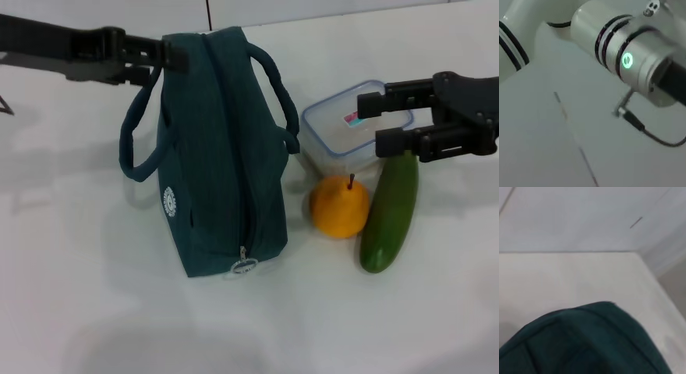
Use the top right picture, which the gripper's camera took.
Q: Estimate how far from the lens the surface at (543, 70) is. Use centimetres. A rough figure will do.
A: It's about 164 cm away.
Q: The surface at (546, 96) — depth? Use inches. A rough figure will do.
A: Looks like 65 in.
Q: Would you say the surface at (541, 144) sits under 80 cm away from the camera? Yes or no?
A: no
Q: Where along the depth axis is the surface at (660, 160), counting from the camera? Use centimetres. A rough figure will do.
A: I'd estimate 165 cm.
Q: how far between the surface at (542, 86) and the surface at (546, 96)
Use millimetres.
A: Just about 35 mm.
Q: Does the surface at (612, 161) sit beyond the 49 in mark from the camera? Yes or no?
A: yes
